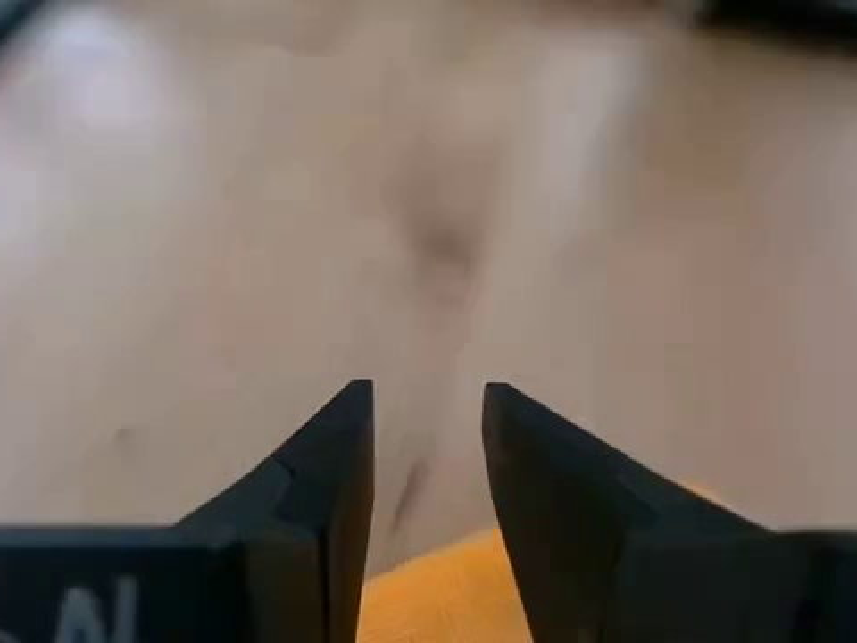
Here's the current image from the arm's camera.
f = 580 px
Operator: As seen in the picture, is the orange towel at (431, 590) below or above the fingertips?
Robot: In the picture, the orange towel at (431, 590) is below the fingertips.
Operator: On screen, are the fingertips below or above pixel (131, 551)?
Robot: The fingertips appear above pixel (131, 551) in the photo.
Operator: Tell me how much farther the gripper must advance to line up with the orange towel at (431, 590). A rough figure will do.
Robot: Projected onto the approach axis, the distance from the fingertips to the orange towel at (431, 590) comes to 2 cm.
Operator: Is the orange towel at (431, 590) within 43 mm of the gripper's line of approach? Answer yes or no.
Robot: no
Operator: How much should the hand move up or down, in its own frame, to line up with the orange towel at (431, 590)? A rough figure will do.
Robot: The up/down move of the end effector in its own frame that lines it up with the orange towel at (431, 590) is 6 cm down.
